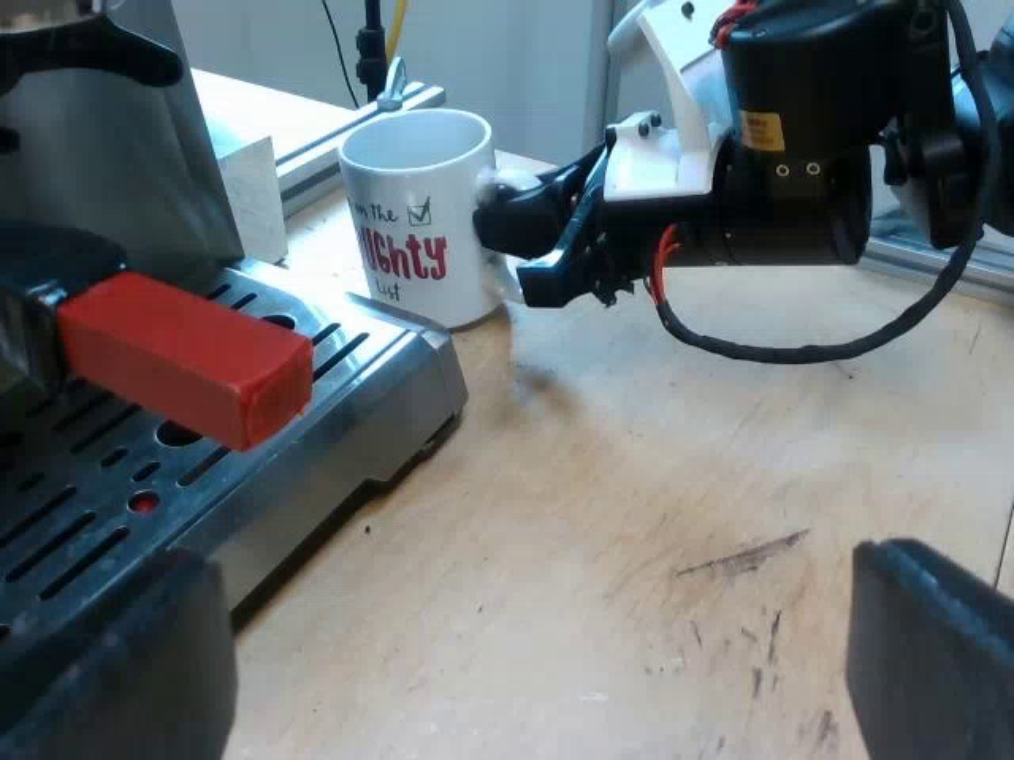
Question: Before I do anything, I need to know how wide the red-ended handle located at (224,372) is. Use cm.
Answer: 2.4 cm

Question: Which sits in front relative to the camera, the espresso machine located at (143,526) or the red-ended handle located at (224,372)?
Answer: the red-ended handle

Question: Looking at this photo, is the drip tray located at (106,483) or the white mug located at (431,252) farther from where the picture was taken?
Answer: the white mug

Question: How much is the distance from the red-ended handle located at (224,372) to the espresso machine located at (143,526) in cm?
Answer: 18.3 cm

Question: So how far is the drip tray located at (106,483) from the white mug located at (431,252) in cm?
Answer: 20.6 cm

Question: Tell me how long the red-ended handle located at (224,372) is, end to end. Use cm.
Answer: 5.0 cm

